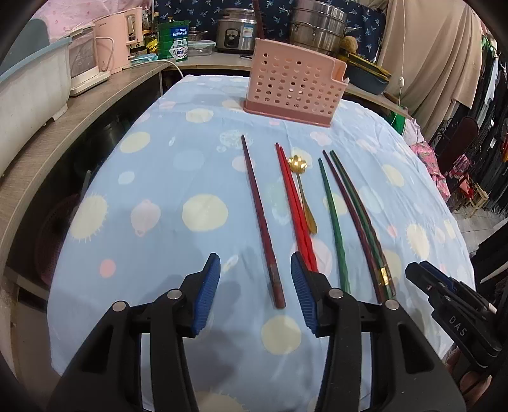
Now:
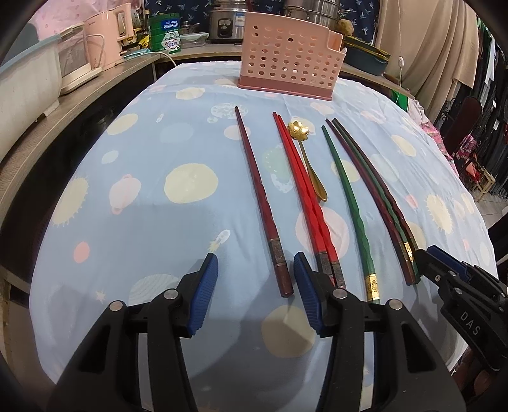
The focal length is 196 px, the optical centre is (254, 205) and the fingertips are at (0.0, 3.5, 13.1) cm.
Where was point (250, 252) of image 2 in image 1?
[254, 275]
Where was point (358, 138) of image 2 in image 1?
[350, 171]
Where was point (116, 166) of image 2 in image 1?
[134, 188]
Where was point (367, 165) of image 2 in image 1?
[355, 198]
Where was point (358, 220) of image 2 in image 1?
[341, 249]
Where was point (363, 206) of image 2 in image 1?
[346, 237]
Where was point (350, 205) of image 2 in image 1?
[336, 236]
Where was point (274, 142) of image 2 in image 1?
[276, 175]
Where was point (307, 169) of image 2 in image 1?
[302, 203]
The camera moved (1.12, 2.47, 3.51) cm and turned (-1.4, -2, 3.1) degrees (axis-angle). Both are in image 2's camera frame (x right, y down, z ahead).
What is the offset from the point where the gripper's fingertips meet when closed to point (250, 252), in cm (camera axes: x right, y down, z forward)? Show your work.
In image 1: (254, 275)
Lens distortion: too large to triangulate
Depth by eye ≈ 13.0 cm
Right of the camera = (x − centre x) × depth / focal length = (250 − 254) × 13.0 / 196 = -0.3 cm
Down from the camera = (y − centre y) × depth / focal length = (252 − 205) × 13.0 / 196 = 3.1 cm
Offset = (right, down, depth) − fingertips = (-0.3, 3.1, 13.0) − (0.0, 3.5, 13.1) = (-0.3, -0.4, -0.1) cm
Between the fingers? yes
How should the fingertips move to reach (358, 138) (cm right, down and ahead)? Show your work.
In image 1: (350, 171)
Lens distortion: too large to triangulate
Depth by eye ≈ 23.4 cm
Right of the camera ≈ 14.5 cm
Down from the camera ≈ -9.3 cm
Offset = (right, down, depth) − fingertips = (14.5, -9.3, 23.4) − (0.0, 3.5, 13.1) = (14.5, -12.8, 10.3) cm
Between the fingers? no
